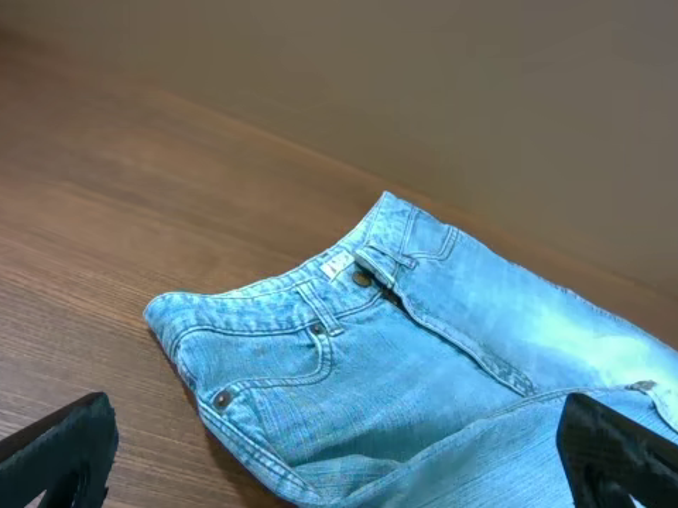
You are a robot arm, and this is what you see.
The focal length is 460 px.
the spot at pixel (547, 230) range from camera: 0.620 m.
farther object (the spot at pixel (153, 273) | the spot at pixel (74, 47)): The spot at pixel (74, 47).
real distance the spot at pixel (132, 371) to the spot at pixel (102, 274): 0.084 m.
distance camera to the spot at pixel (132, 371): 0.259 m.
